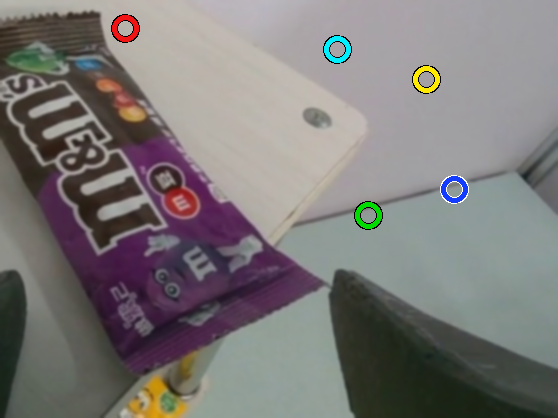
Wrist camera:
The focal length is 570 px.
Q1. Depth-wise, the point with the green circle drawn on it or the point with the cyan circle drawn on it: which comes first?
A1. the point with the cyan circle drawn on it

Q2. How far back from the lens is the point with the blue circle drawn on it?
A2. about 32.1 in

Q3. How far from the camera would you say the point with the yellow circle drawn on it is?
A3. about 22.9 in

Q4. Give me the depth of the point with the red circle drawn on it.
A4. about 9.4 in

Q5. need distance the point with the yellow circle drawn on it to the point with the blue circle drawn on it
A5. about 10.6 in

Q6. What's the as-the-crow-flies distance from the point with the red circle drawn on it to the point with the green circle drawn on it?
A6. about 20.8 in

